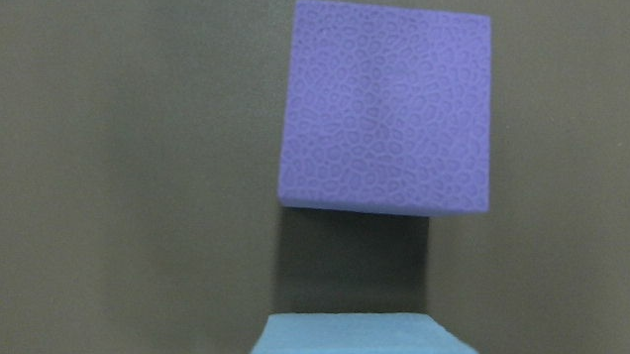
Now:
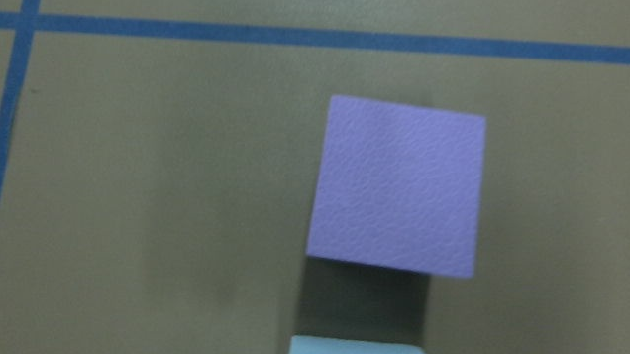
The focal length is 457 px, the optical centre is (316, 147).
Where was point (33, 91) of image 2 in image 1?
out of view
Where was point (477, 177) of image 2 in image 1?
[486, 88]
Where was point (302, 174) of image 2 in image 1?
[270, 115]
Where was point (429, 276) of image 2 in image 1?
[427, 223]
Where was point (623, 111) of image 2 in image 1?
out of view
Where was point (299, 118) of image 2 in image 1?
[262, 50]
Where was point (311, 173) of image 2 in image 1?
[281, 113]
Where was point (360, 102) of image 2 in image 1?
[333, 5]
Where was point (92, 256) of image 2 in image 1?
[20, 230]
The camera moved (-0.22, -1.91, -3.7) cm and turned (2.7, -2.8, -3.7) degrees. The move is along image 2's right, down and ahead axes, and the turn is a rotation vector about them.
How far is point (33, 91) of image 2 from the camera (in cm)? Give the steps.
Same point in image 1: out of view, so can't triangulate
Estimated depth ≈ 24.1 cm
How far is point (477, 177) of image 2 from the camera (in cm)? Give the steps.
Same point in image 1: (486, 88)
Lens distortion: small
Without the rotation = (486, 88) rotated by (-2.7, 2.8, 3.7) degrees = (514, 121)
Parallax in y = 121 − 177 = -56 px
Pixels from centre = 121 − 147 = -26 px
Depth = (focal length × move down − pixels from centre × move ahead) ÷ parallax = (457 × (-1.91) − (-26) × (-3.7)) ÷ (-56) = (-872.87 − 96.2) ÷ (-56) = -969.07 ÷ (-56) = 17.3 cm
